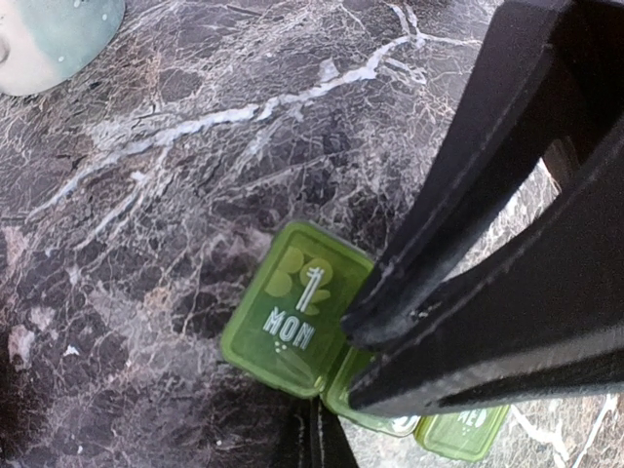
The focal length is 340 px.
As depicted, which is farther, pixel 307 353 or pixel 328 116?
pixel 328 116

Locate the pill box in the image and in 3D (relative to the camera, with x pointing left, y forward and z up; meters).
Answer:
(293,307), at (0.002, 0.079, -0.017)

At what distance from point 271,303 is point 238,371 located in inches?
1.33

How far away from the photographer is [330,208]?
0.112 metres

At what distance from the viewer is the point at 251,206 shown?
107 millimetres

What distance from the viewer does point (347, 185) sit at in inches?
4.54

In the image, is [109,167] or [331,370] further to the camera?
[109,167]

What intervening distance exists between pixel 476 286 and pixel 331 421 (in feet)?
0.187

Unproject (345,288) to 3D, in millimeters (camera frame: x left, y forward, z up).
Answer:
(-11, 83, -13)

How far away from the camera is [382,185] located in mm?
118

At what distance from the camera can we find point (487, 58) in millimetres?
45

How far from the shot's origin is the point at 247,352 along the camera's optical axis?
75 millimetres

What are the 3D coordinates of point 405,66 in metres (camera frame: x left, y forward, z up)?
(-0.046, 0.133, 0.076)

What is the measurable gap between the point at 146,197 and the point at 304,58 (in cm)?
8.2

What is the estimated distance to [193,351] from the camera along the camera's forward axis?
0.095 meters

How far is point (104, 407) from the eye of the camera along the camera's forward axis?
0.280 ft

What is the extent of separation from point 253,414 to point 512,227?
0.126 m
